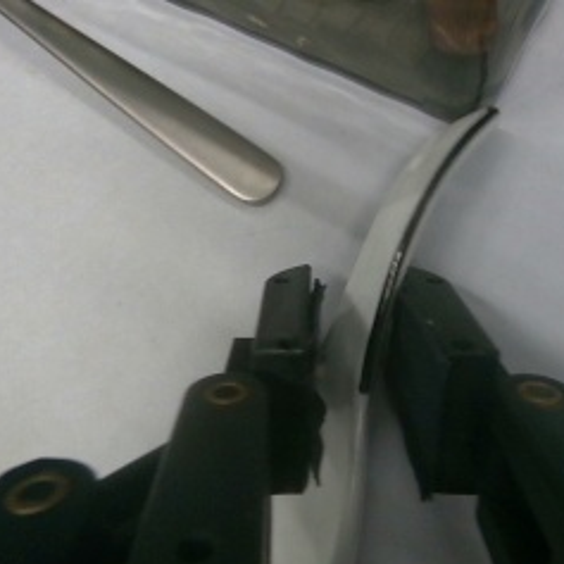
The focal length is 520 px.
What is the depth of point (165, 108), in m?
0.13
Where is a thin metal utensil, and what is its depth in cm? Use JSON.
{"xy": [227, 158], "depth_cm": 12.4}
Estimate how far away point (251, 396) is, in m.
0.07
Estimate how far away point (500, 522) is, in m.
0.06
